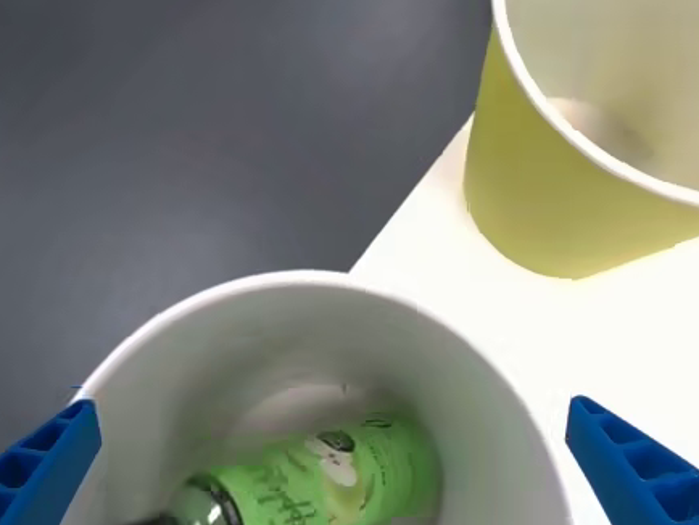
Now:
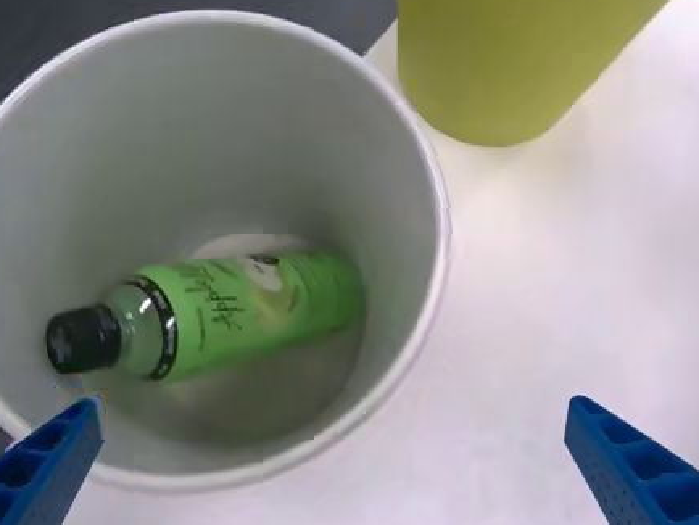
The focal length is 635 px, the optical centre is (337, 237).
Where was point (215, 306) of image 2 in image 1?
[287, 517]
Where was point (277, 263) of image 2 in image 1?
[353, 448]
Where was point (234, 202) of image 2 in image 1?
[298, 367]
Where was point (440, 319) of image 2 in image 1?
hidden
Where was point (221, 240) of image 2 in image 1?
[281, 393]
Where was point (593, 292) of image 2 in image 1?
[677, 444]
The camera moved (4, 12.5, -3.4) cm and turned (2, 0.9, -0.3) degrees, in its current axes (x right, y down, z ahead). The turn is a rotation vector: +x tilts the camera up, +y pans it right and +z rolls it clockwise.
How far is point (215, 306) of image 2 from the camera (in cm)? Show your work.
In image 1: (287, 517)
Lens distortion: small
Corrected for the turn = (287, 517) rotated by (-2, -0.9, 0.3) degrees = (275, 544)
Disparity in y = 544 - 306 = 238 px
Pixels from centre = 544 - 237 = 307 px
Depth = (focal length × move down - pixels from centre × move ahead) / disparity = (635 × 12.5 - 307 × (-3.4)) / 238 = (7937.5 - (-1043.8)) / 238 = 8981.3 / 238 = 37.7 cm
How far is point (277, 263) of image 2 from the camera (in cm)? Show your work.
In image 1: (353, 448)
Lens distortion: small
Corrected for the turn = (353, 448) rotated by (-2, -0.9, 0.3) degrees = (342, 473)
Disparity in y = 473 - 263 = 210 px
Pixels from centre = 473 - 237 = 236 px
Depth = (focal length × move down - pixels from centre × move ahead) / disparity = (635 × 12.5 - 236 × (-3.4)) / 210 = (7937.5 - (-802.4)) / 210 = 8739.9 / 210 = 41.6 cm
